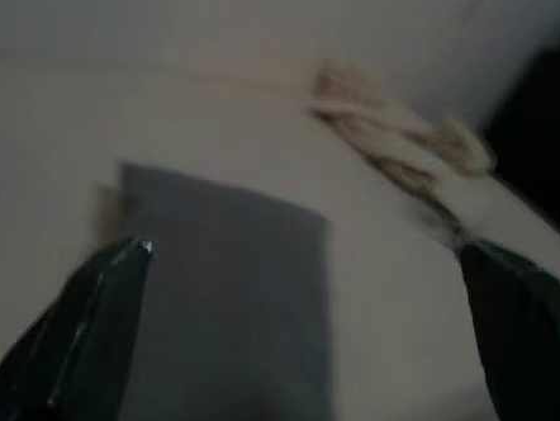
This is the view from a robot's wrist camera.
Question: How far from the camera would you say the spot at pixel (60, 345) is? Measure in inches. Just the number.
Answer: 2.9

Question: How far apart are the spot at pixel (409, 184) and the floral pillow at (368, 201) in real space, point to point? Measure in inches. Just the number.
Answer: Not in frame.

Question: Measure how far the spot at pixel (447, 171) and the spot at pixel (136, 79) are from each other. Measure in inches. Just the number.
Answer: 24.6

